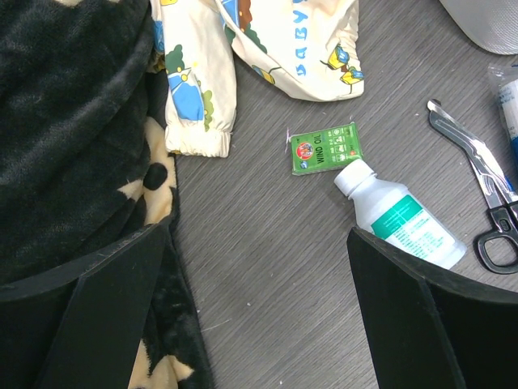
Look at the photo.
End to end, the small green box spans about 5.8 cm.
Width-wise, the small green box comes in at 3.4 cm.
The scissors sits 23.7 cm from the camera.
